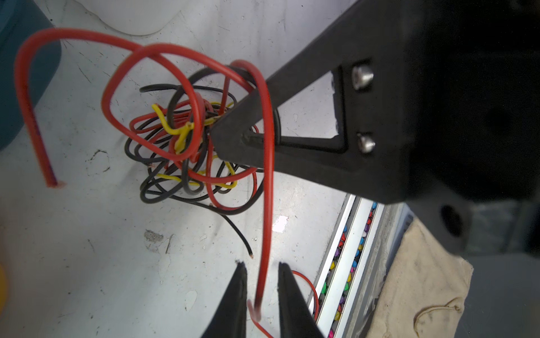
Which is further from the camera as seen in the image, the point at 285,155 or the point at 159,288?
the point at 159,288

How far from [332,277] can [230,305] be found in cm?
21.8

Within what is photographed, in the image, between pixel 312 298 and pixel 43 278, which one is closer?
pixel 43 278

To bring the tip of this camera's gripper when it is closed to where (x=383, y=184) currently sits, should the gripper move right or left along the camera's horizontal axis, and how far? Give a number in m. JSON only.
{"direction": "right", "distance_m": 0.043}

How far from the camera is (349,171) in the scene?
0.073 m

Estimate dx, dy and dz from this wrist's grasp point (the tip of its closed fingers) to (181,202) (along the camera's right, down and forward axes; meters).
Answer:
(-0.087, -0.015, 0.105)

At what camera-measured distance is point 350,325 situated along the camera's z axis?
9.41 inches

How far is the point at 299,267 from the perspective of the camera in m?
0.226

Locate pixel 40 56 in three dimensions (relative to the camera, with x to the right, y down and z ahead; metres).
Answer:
(-0.187, -0.086, 0.157)

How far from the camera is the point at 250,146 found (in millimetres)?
84

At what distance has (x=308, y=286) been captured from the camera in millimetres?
228

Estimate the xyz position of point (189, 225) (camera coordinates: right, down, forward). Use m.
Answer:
(-0.079, 0.057, 0.199)

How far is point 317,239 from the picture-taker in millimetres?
236

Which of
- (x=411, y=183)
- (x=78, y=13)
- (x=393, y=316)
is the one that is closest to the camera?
(x=411, y=183)

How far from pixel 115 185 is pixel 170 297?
0.117 metres

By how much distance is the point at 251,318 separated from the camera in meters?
0.205

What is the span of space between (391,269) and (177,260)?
0.892ft

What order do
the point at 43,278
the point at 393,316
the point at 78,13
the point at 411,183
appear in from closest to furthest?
the point at 411,183 → the point at 43,278 → the point at 78,13 → the point at 393,316

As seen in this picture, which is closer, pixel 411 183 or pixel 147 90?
pixel 411 183

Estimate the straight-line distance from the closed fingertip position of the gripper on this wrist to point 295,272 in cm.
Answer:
14.9

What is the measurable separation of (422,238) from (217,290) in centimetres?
28.4

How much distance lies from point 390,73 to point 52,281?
27.4 cm

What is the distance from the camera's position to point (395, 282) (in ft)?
0.829

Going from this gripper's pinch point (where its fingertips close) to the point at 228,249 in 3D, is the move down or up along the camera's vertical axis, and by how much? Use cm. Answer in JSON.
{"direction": "down", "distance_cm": 3.4}

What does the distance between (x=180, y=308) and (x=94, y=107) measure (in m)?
0.205

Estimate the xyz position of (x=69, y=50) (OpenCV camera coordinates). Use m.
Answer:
(-0.193, -0.107, 0.187)

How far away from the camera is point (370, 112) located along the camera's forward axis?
60 millimetres
